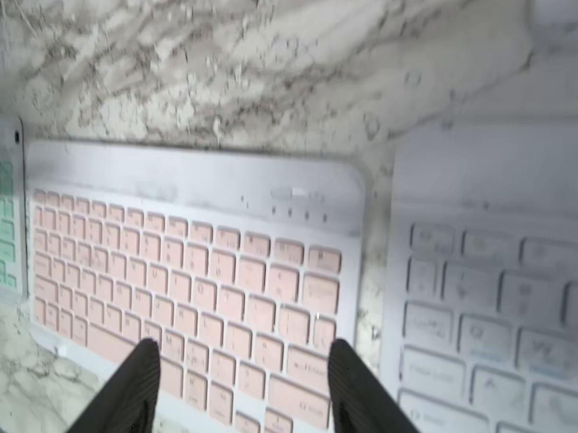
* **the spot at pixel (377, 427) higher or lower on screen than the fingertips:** lower
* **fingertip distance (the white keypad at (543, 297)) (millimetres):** 105
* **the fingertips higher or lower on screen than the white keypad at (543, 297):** lower
